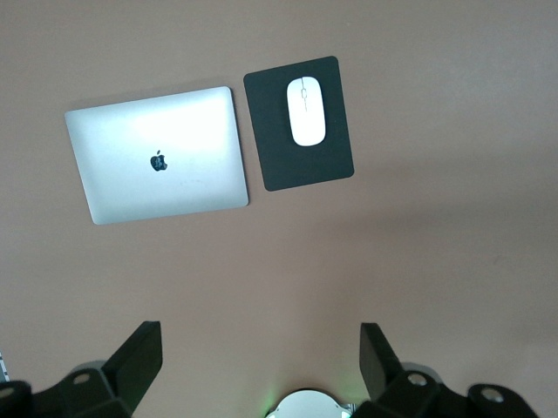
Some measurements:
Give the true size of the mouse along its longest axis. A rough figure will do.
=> about 4 inches
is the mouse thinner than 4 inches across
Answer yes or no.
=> yes
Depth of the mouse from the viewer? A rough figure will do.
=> about 22 inches
